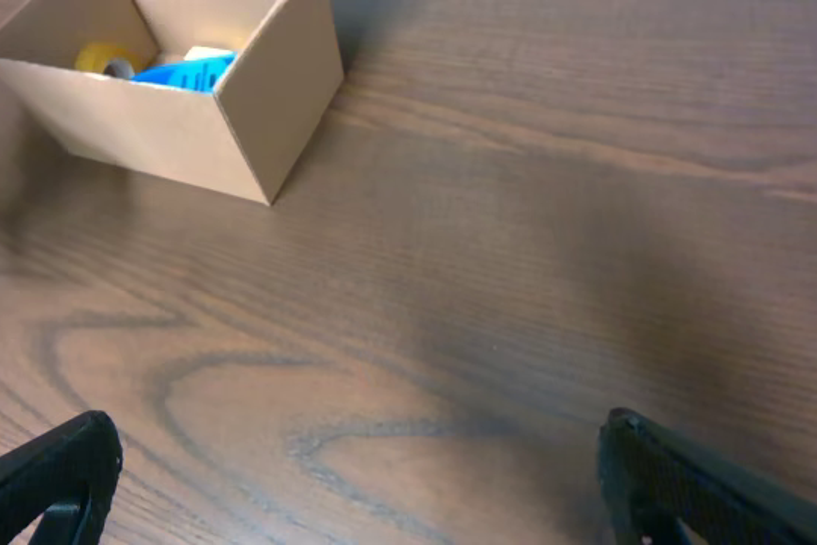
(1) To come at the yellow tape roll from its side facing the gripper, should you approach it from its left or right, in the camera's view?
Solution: right
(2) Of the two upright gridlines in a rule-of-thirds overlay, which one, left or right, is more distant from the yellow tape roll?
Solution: right
